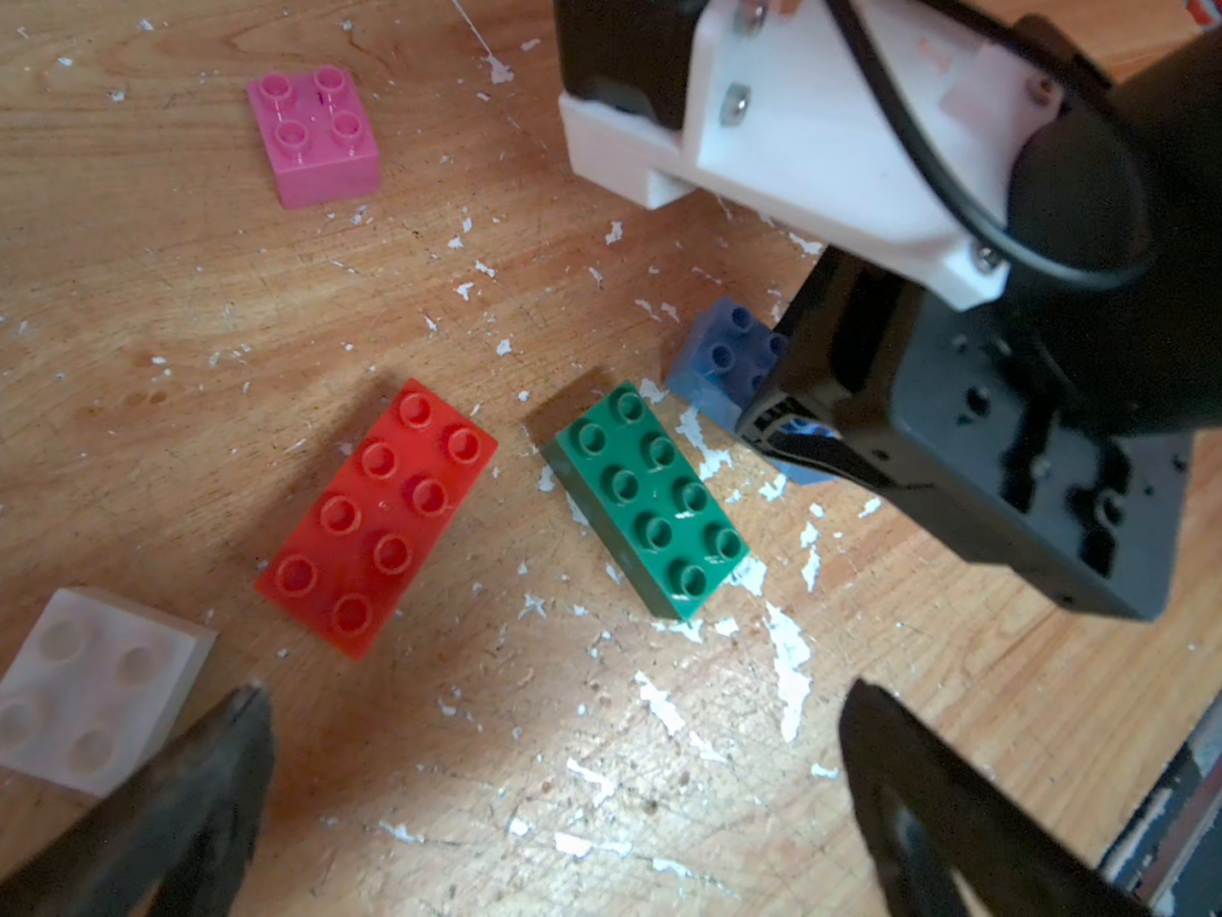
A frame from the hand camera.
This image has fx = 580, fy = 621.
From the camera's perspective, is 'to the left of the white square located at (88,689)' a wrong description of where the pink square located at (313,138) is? Yes.
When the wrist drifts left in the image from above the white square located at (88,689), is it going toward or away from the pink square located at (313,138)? Away from.
